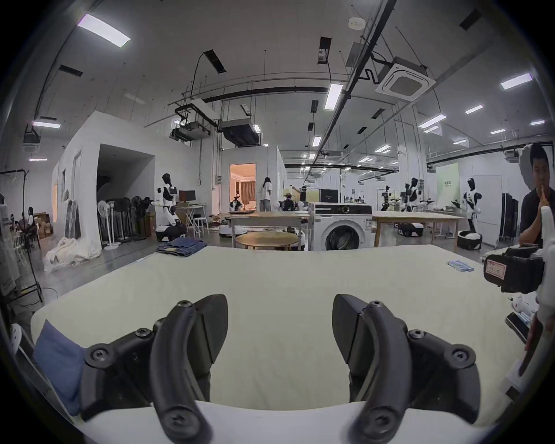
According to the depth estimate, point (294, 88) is 3.1 m from the camera.
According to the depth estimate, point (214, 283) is 0.6 m from the camera.
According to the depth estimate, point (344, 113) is 6.4 m from the camera.
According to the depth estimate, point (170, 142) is 4.2 m from the camera.
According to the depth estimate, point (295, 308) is 0.4 m from the camera.
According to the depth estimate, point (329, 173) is 7.8 m from the camera.
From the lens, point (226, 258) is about 0.8 m away.
